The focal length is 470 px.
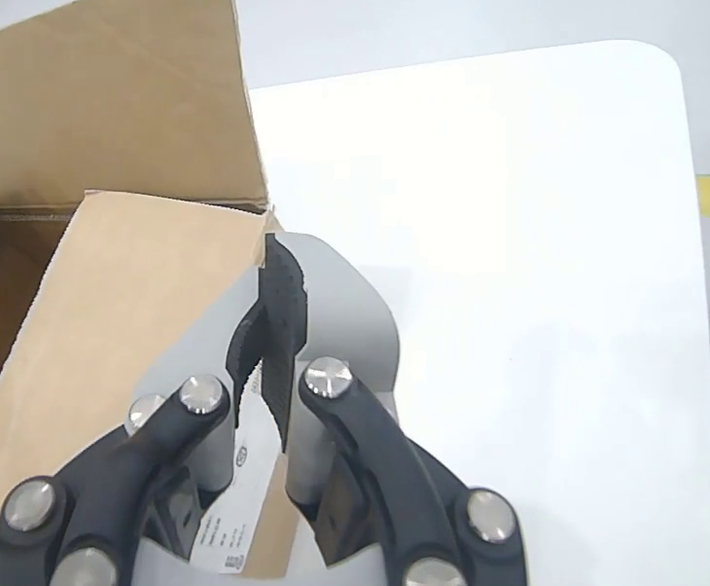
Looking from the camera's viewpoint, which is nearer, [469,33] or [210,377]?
[210,377]

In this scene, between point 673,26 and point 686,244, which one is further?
point 673,26

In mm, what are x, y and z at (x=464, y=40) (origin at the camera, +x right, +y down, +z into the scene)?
(308, -724, 1362)

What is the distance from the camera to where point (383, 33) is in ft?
4.83

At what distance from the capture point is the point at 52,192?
0.30m

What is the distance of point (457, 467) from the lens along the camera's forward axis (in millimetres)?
319

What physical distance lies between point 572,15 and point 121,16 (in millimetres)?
1422

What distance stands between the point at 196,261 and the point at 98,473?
0.18 meters

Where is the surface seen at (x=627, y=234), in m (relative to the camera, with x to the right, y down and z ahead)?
(0.189, -0.041, 0.355)

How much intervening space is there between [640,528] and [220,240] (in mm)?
280

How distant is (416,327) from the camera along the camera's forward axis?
1.201ft

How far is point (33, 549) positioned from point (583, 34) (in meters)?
1.52

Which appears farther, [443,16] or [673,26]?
[443,16]

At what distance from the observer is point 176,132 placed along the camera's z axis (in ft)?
0.78

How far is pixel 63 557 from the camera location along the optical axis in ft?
0.19

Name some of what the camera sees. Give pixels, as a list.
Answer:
- white label (227,522)

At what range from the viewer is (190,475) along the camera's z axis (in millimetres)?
80

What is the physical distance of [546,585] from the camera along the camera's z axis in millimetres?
281
